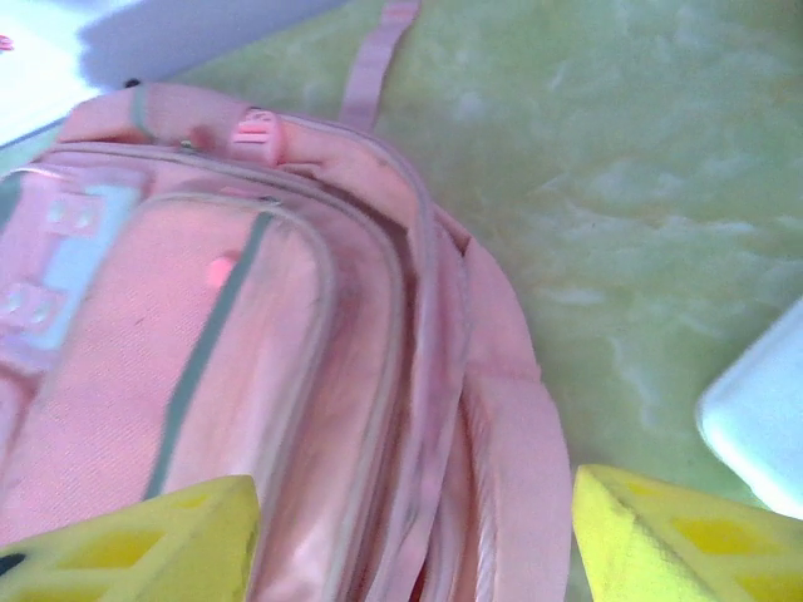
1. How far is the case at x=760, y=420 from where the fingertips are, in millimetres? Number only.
138
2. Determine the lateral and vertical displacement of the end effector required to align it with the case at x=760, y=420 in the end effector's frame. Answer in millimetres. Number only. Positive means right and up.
[119, -33]
